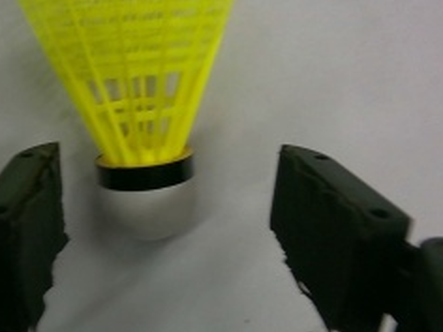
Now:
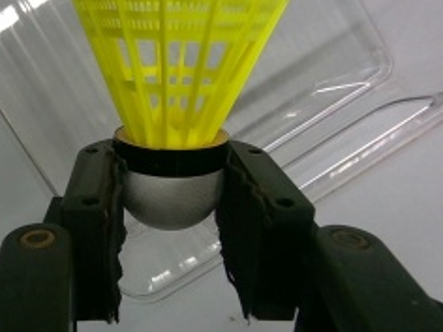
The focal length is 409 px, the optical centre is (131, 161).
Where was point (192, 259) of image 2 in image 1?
out of view
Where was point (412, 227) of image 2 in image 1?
out of view
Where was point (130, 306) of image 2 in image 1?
out of view
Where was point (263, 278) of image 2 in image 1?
on the gripper
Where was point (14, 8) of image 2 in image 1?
out of view
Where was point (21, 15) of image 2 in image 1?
out of view
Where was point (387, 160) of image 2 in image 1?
out of view
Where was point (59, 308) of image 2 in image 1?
on the gripper
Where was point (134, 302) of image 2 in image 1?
out of view
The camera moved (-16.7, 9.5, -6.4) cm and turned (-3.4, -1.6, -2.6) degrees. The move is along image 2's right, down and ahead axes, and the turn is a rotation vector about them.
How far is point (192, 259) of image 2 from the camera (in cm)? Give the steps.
Same point in image 1: out of view, so can't triangulate
Depth by eye ≈ 19.2 cm
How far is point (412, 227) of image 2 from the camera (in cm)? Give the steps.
Same point in image 1: out of view, so can't triangulate
Depth by eye ≈ 19.8 cm
